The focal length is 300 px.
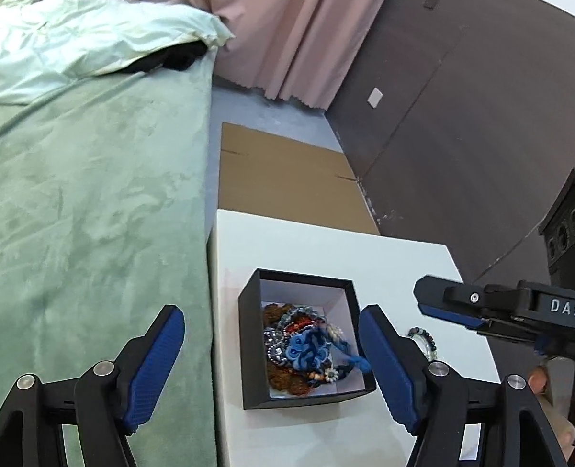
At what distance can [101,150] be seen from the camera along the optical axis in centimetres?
34.5

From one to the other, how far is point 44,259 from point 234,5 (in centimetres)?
152.0

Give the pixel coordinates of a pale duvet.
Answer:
[28, 42]

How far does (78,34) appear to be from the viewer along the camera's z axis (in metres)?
0.483

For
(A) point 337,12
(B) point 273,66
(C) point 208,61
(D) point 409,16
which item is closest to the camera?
(C) point 208,61

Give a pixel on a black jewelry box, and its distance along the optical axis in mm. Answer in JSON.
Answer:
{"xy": [251, 353], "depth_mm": 231}

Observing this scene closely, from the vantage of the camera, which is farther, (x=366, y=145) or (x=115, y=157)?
(x=366, y=145)

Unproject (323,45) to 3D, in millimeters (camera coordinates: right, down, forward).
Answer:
(217, -1045, 1394)

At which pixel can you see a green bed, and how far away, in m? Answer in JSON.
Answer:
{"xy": [42, 233], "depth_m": 0.236}

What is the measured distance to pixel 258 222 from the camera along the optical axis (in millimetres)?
377

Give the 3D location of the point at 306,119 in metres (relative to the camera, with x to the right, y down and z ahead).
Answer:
(0.120, -0.693, 1.702)

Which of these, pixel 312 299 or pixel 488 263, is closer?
pixel 312 299

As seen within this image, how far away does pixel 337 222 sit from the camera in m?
1.174

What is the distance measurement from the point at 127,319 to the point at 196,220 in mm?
151

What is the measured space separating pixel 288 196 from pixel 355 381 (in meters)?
0.955

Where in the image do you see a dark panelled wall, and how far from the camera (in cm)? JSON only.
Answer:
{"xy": [483, 114], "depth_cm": 77.8}

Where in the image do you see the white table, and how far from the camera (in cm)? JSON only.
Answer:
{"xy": [315, 449], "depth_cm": 22.1}

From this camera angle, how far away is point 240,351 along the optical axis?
259 mm

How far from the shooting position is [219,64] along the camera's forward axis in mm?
1413

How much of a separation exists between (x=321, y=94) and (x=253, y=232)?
61.98 inches

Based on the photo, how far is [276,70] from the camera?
1.459 metres

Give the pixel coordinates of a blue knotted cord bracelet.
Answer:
[310,348]

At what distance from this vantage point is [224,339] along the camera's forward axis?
10.29 inches
